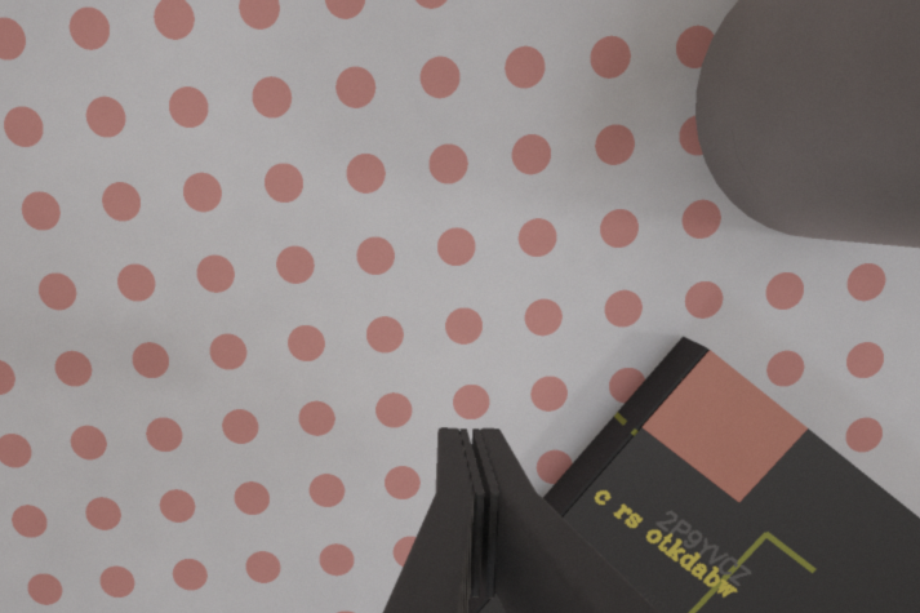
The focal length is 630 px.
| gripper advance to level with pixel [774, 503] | 56 millimeters. |
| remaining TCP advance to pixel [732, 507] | 56 millimeters. |
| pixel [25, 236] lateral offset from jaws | 135 millimeters to the left. |
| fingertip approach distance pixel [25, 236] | 75 millimeters. |
